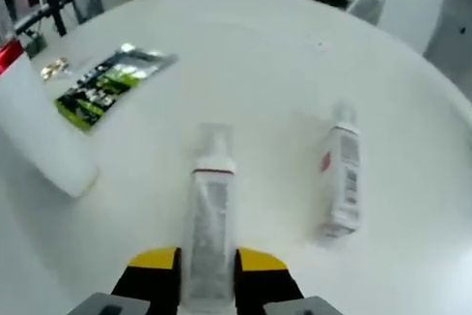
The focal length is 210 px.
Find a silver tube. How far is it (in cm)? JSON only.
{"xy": [209, 232], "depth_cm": 10.1}
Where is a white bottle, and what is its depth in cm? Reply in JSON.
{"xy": [340, 179], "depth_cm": 11.9}
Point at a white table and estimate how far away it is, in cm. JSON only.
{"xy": [274, 58], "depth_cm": 25.8}
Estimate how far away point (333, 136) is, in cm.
14.5
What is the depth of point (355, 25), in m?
0.44
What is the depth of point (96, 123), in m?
0.19
